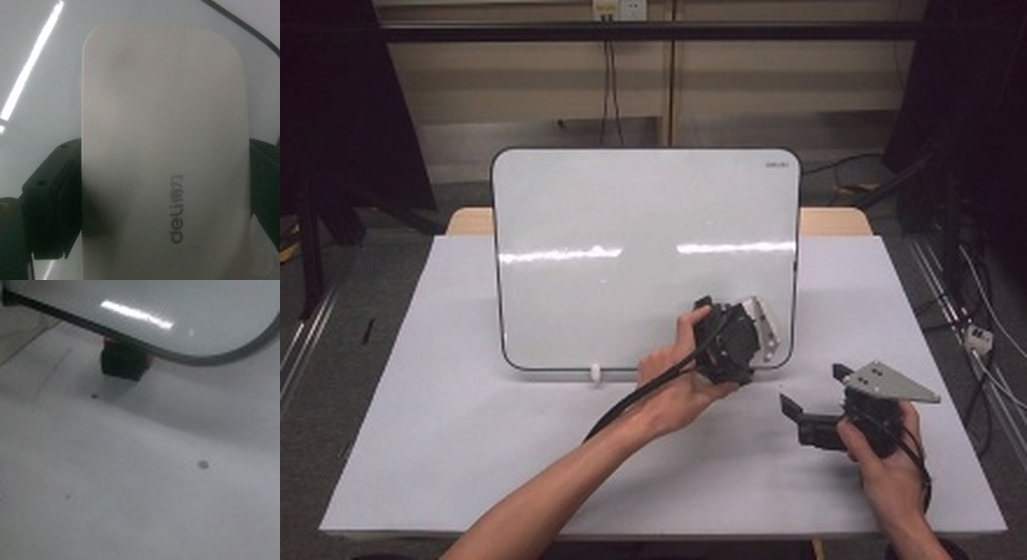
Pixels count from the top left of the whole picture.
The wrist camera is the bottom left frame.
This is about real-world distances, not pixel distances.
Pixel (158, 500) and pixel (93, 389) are 5 cm apart.
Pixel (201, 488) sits 16 cm from the camera.
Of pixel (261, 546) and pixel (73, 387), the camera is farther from pixel (73, 387).
